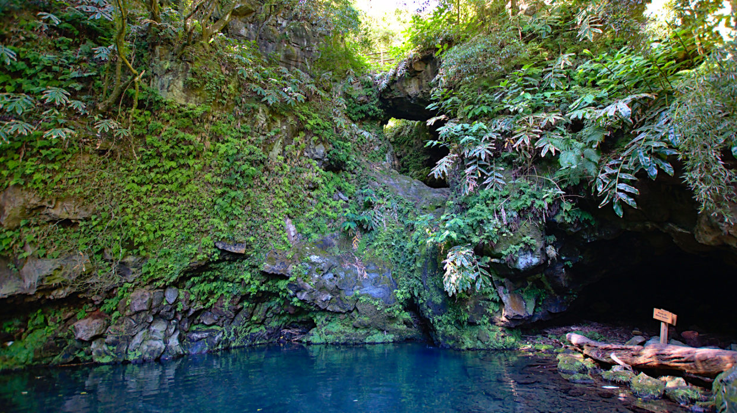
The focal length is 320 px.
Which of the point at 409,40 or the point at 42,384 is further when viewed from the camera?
the point at 409,40

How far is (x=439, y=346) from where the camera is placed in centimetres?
768

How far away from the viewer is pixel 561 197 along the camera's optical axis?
22.2 feet

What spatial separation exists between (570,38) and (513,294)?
644 cm

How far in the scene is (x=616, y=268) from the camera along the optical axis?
313 inches

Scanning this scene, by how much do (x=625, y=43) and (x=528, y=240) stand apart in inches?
178

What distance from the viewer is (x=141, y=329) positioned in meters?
6.74

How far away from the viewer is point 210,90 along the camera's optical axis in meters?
8.52

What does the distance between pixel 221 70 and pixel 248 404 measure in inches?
322

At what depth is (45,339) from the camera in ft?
20.7

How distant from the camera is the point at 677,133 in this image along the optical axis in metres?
4.75

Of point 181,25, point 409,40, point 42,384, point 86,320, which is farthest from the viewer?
point 409,40

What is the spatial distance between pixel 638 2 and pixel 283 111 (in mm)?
8423

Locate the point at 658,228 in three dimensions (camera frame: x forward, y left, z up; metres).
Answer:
(6.26, -5.67, -0.42)

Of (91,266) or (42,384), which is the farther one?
(91,266)

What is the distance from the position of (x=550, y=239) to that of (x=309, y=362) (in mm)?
5836

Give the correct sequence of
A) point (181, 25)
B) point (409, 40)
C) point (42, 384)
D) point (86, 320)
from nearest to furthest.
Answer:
1. point (42, 384)
2. point (86, 320)
3. point (181, 25)
4. point (409, 40)

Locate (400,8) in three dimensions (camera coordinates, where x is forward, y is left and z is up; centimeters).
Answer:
(1248, -124, 773)

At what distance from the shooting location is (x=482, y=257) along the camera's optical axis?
7371 millimetres

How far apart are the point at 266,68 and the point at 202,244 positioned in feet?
18.8

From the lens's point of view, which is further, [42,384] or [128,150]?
[128,150]

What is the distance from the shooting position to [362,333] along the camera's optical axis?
8.09 metres

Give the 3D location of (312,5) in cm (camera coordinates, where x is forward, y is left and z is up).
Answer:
(1130, 198, 709)
